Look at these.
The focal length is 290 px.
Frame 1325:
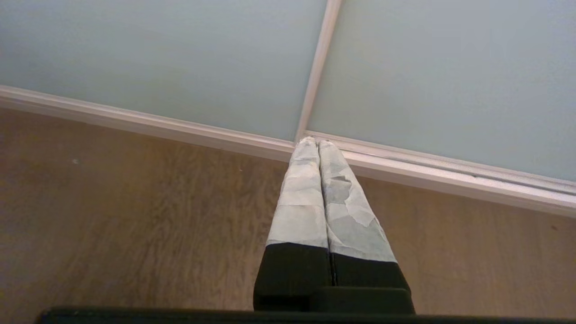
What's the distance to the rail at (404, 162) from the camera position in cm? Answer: Roughly 75.5cm.
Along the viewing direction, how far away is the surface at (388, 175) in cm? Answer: The depth is 79.3cm.
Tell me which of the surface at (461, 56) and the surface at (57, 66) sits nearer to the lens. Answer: The surface at (461, 56), it seems.
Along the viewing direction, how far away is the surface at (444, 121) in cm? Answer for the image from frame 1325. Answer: I'd estimate 58.1cm.
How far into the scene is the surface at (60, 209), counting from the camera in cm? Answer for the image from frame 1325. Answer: It's roughly 68.8cm from the lens.
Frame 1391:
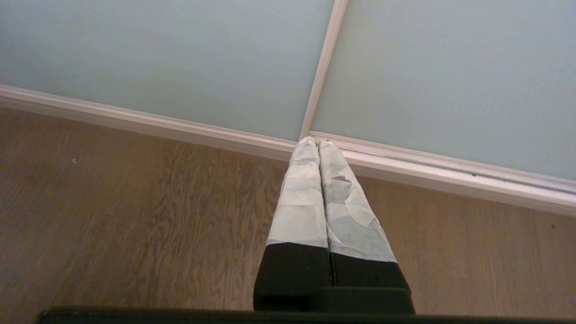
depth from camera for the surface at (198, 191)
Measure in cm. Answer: It's 74.4cm away.
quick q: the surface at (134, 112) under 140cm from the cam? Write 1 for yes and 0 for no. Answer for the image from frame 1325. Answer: 1
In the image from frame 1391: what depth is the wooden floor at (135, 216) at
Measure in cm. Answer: Estimated at 70.2cm.
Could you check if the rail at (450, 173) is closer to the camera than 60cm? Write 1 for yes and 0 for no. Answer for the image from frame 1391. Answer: 0
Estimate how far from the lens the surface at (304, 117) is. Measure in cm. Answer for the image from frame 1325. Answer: Estimated at 60.5cm.
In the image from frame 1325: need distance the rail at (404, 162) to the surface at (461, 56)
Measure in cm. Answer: 36.5cm
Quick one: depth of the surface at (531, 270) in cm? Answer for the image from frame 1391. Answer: Estimated at 77.1cm.
